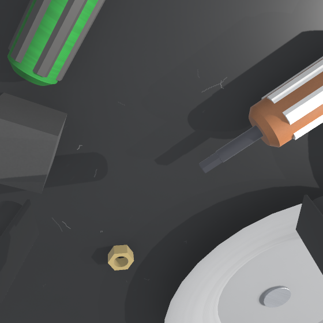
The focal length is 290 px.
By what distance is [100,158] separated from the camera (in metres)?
0.143

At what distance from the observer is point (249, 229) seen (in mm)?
156

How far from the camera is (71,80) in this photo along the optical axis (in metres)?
0.124

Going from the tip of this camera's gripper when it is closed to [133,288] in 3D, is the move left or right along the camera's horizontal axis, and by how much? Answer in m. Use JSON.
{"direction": "left", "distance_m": 0.020}

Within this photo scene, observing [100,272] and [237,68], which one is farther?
[100,272]

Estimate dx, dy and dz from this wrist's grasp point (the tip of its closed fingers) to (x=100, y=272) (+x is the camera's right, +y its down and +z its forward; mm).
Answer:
(-39, 48, 73)

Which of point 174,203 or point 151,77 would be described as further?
point 174,203

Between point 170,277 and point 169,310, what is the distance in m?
0.020

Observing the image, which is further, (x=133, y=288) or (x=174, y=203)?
(x=133, y=288)

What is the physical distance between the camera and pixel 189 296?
0.585 feet

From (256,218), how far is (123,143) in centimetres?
9.4

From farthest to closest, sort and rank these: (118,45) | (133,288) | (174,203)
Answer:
(133,288), (174,203), (118,45)

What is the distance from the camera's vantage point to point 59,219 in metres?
0.155

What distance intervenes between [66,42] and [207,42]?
0.059 metres

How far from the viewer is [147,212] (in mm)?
162

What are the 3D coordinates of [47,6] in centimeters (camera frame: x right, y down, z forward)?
(-3.7, -5.0, 9.4)

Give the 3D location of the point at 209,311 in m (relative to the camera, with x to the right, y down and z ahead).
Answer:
(0.033, 0.103, 0.200)

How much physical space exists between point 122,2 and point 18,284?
16.2cm

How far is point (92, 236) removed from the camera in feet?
0.537

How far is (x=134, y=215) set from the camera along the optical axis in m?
0.161

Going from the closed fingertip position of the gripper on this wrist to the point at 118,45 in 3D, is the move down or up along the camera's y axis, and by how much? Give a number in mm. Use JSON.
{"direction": "up", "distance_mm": 67}

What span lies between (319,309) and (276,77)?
0.189 m

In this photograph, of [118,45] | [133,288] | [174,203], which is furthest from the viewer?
[133,288]

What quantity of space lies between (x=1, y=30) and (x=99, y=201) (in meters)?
0.088

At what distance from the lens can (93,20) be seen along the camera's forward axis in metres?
0.103

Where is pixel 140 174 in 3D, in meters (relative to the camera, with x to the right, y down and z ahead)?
(-0.011, 0.007, 0.150)

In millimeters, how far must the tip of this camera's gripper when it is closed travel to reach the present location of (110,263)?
79
